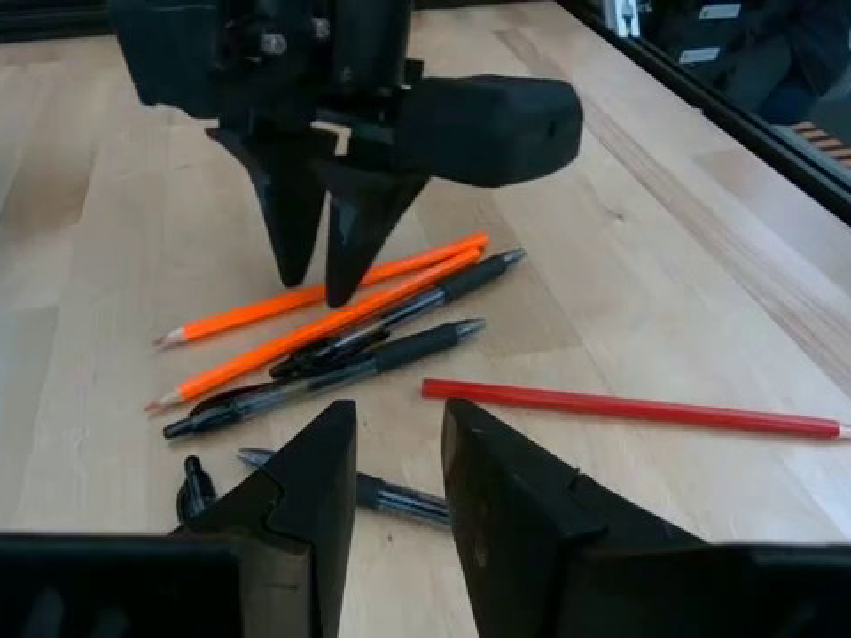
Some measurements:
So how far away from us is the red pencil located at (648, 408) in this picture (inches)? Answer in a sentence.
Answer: The red pencil located at (648, 408) appears at a camera distance of 8.9 inches.
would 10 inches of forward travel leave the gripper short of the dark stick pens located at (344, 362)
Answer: No
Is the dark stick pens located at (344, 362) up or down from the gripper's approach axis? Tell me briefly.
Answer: You'd move down.
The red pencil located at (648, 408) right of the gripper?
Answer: Yes
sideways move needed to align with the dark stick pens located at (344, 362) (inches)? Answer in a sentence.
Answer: The off-center distance of the dark stick pens located at (344, 362) from the gripper centerline is 0.5 inches to the left.
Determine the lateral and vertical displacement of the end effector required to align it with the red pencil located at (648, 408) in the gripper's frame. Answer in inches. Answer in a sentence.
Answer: It's 4.3 inches to the right and 2.1 inches down in the gripper's frame.
